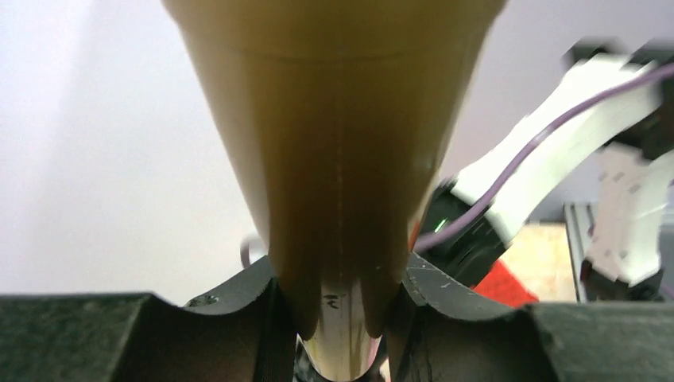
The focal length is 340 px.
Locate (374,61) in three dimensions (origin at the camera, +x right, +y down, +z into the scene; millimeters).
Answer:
(4, -16, 43)

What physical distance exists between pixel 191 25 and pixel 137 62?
73.3 cm

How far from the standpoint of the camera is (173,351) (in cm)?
4.3

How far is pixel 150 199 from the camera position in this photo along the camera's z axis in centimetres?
66.7

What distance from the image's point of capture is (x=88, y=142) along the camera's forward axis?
22.40 inches

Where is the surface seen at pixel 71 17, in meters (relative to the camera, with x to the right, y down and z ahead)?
(-0.435, -0.278, 0.544)

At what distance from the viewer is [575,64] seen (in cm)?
33.0

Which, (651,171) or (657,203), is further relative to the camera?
(657,203)

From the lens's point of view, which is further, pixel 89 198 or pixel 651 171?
pixel 89 198

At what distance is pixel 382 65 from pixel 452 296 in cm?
5.4

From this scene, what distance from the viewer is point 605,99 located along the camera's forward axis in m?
0.289

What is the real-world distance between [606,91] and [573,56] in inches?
2.70

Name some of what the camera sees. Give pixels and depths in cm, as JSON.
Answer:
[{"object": "gold microphone", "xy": [338, 158], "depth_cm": 5.2}]

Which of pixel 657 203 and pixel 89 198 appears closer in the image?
pixel 657 203

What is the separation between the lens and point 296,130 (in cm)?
4.9

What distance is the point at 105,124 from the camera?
1.938 feet

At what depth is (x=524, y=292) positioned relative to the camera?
62.7cm

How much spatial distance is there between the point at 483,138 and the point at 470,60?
0.793m
